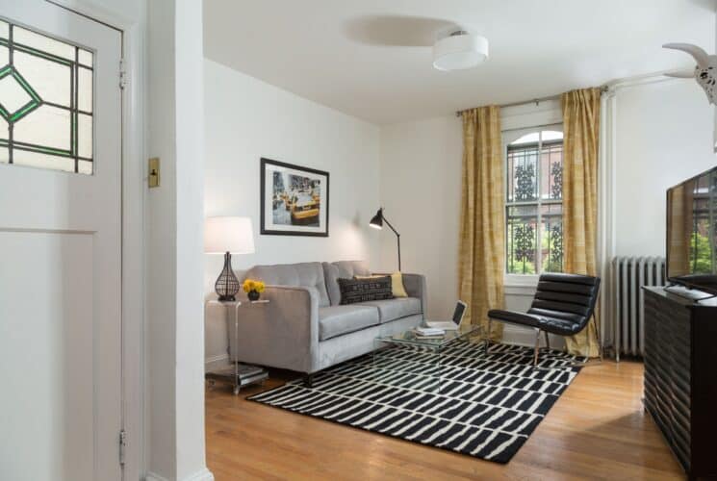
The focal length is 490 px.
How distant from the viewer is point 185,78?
185 cm

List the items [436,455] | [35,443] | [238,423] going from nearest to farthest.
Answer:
[35,443]
[436,455]
[238,423]

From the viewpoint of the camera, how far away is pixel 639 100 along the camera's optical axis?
453 centimetres

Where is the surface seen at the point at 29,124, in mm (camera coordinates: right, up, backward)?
(-1058, 373, -1569)

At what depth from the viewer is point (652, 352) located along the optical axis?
110 inches

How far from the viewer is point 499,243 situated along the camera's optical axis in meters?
5.18

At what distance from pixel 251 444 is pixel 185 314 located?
3.46 feet

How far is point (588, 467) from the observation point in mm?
2262

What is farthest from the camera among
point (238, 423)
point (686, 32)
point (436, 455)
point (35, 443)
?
point (686, 32)

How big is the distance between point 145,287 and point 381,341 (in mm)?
2390

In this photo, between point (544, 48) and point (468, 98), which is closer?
point (544, 48)

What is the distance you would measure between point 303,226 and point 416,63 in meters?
1.90

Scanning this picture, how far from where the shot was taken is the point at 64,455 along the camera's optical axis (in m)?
1.63

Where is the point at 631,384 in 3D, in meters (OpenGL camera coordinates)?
(2.03, -1.07, -3.63)

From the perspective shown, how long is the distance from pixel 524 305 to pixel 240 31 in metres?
3.77

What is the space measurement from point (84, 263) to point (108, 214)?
0.19m

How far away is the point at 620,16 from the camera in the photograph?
3205 mm

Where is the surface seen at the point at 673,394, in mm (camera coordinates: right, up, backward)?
(1505, -739, -2336)

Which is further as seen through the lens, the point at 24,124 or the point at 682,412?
the point at 682,412

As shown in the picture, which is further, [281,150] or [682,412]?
[281,150]

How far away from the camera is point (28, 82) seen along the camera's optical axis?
5.16 ft

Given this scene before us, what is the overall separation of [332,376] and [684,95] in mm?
3923

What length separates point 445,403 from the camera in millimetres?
3143
